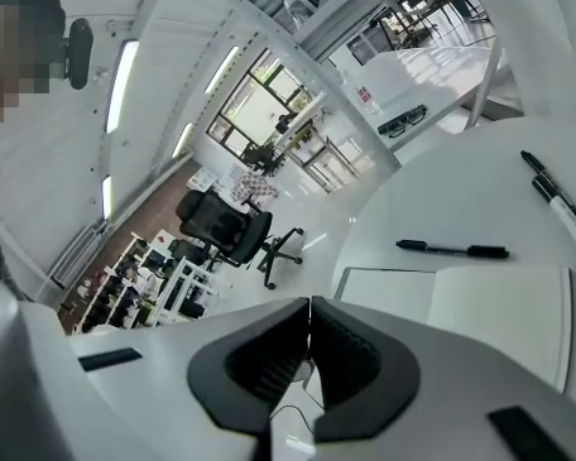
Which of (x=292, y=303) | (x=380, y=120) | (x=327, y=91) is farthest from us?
(x=380, y=120)

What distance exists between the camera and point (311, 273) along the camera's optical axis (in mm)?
1588

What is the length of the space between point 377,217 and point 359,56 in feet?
13.720

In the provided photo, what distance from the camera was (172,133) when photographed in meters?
3.578

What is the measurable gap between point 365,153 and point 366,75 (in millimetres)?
904

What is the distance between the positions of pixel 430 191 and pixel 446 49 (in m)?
0.937

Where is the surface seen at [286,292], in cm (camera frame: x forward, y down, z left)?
(169.7, 55.1, 2.4)

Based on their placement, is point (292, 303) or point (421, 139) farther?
point (421, 139)

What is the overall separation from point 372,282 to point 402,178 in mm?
214

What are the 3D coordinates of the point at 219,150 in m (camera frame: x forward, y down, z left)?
(4.398, -1.904, 1.736)

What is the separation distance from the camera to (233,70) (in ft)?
11.149

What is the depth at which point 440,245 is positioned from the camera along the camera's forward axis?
201mm

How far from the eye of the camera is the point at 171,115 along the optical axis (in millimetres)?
3342

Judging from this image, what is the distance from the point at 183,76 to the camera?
2.663 m

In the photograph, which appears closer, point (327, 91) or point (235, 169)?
point (327, 91)

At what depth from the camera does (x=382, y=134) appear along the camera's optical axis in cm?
54.5

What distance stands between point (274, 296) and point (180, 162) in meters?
4.391

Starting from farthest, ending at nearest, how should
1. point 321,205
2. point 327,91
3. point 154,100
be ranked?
point 154,100 > point 321,205 > point 327,91

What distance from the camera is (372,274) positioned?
0.916 ft

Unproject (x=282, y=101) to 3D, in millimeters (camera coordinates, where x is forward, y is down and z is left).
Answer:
(3778, -2897, 205)

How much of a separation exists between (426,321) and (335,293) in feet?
0.524

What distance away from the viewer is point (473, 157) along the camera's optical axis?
0.672 feet

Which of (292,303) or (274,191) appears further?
(274,191)
